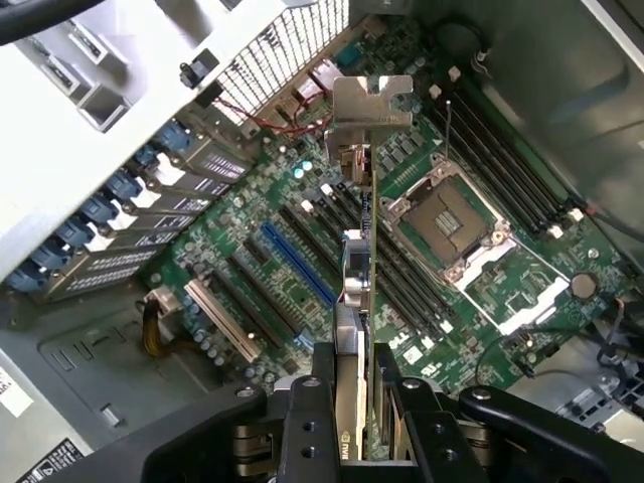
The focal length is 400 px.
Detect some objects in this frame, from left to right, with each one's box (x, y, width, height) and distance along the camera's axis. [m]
1. blue plastic latch: [6, 261, 40, 32]; 0.224 m
2. blue plastic latch: [30, 239, 41, 32]; 0.222 m
3. blue plastic latch: [55, 216, 40, 32]; 0.221 m
4. blue plastic latch: [80, 193, 39, 31]; 0.220 m
5. blue plastic latch: [105, 169, 38, 32]; 0.218 m
6. green motherboard: [143, 18, 486, 374]; 0.339 m
7. black RAM slot: [210, 272, 75, 77]; 0.336 m
8. black RAM slot: [227, 257, 72, 79]; 0.335 m
9. black RAM slot: [243, 237, 26, 28]; 0.330 m
10. blue expansion slot: [262, 222, 75, 85]; 0.329 m
11. black RAM slot: [279, 206, 63, 71]; 0.327 m
12. black RAM slot: [336, 183, 120, 133]; 0.331 m
13. black RAM slot: [456, 89, 111, 124]; 0.319 m

